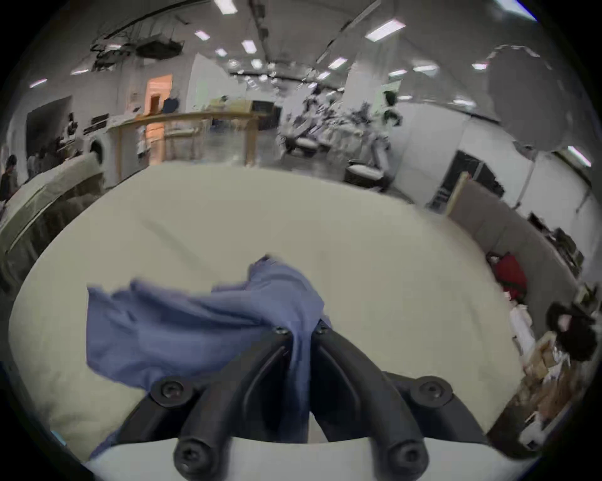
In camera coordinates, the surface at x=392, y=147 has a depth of 2916 millimeters.
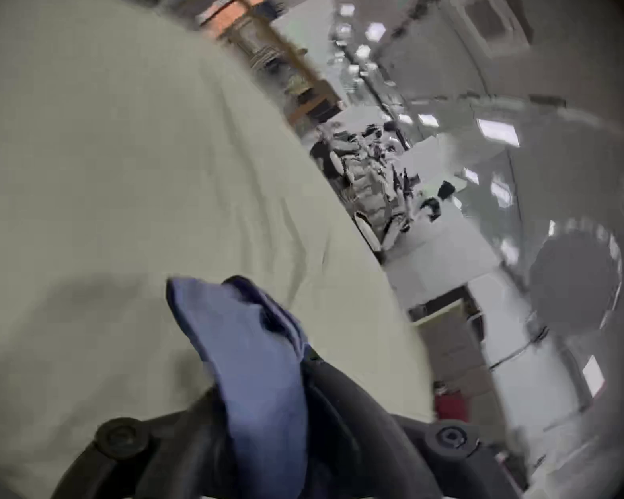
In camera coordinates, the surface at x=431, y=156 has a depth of 5142 millimeters.
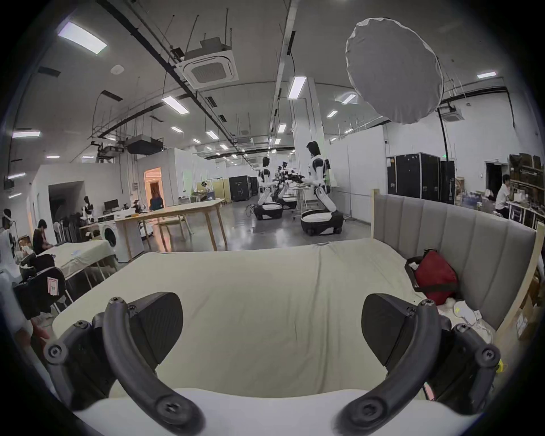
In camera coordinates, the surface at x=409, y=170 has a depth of 2843 millimeters.
